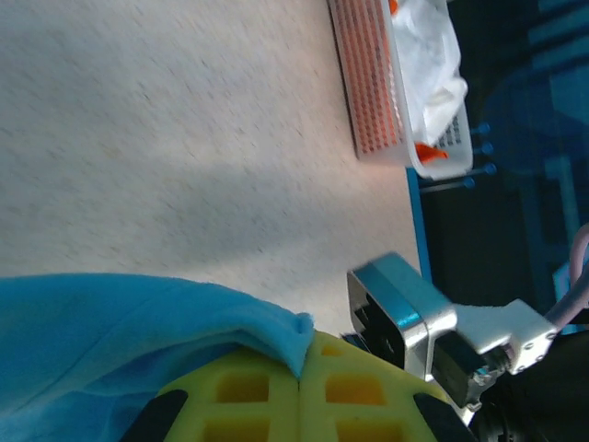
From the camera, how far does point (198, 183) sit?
0.34 m

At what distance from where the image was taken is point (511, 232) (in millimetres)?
623

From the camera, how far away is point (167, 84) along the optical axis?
32.6 cm

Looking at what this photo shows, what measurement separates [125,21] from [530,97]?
0.61 m

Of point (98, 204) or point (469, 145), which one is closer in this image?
point (98, 204)

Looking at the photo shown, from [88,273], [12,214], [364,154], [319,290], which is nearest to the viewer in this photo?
[12,214]

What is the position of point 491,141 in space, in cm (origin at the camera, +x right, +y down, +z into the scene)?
(35.1, -14.0, 63.1)

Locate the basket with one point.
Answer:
(374, 83)

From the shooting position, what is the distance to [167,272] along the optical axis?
1.000 ft

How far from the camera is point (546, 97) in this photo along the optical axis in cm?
57.4

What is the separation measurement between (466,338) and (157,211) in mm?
259

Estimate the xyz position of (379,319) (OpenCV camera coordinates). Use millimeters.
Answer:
(32, 37, 134)

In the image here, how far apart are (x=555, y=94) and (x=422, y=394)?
682mm

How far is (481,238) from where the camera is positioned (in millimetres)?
655

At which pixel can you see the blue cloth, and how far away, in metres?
[138,318], 0.080 metres

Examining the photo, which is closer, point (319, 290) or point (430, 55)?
point (319, 290)

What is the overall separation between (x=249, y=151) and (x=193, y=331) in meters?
0.33

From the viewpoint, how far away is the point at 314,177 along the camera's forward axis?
1.536ft

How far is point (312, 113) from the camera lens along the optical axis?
1.576ft
